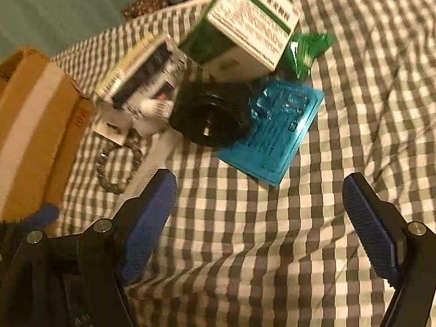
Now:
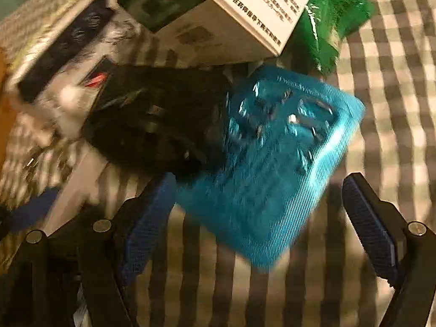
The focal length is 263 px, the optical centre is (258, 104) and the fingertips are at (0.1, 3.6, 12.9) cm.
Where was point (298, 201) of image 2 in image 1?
[290, 145]
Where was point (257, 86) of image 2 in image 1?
[265, 91]
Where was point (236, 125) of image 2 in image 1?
[255, 112]
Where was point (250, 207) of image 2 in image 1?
[265, 151]
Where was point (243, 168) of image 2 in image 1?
[261, 132]
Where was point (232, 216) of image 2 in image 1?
[255, 158]
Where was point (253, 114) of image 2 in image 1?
[264, 105]
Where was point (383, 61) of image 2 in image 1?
[339, 69]
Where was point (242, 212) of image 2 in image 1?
[260, 155]
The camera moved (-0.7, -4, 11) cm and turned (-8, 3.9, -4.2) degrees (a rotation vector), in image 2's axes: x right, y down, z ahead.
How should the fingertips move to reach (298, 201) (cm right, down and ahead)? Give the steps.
In image 1: (290, 145)
Lens distortion: small
Corrected for the turn = (290, 145) rotated by (8, -3.9, 4.2) degrees = (270, 109)
Disparity in y = 109 - 201 = -92 px
Pixels from centre = 109 - 104 = 5 px
Depth = (focal length * move down - pixels from centre * move ahead) / disparity = (263 * (-4) - 5 * 11) / (-92) = (-1052 - 55) / (-92) = -1107 / (-92) = 12.0 cm
Right of the camera ≈ 1.9 cm
Down from the camera ≈ 4.7 cm
From the fingertips = (right, down, depth) - fingertips = (1.9, 4.7, 12.0) - (0.1, 3.6, 12.9) = (1.8, 1.1, -0.9) cm
Would closing now pinch that exact spot? yes
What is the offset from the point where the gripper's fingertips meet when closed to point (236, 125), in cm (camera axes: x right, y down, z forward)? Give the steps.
In image 1: (255, 112)
Lens distortion: small
Corrected for the turn = (255, 112) rotated by (8, -3.9, 4.2) degrees = (238, 74)
Disparity in y = 74 - 125 = -51 px
Pixels from centre = 74 - 104 = -30 px
Depth = (focal length * move down - pixels from centre * move ahead) / disparity = (263 * (-4) - (-30) * 11) / (-51) = (-1052 - (-330)) / (-51) = -722 / (-51) = 14.2 cm
Right of the camera = (x - centre x) * depth / focal length = (236 - 258) * 14.2 / 263 = -1.2 cm
Down from the camera = (y - centre y) * depth / focal length = (125 - 104) * 14.2 / 263 = 1.1 cm
From the fingertips = (right, down, depth) - fingertips = (-1.2, 1.1, 14.2) - (0.1, 3.6, 12.9) = (-1.3, -2.5, 1.3) cm
Would closing now pinch that exact spot? no
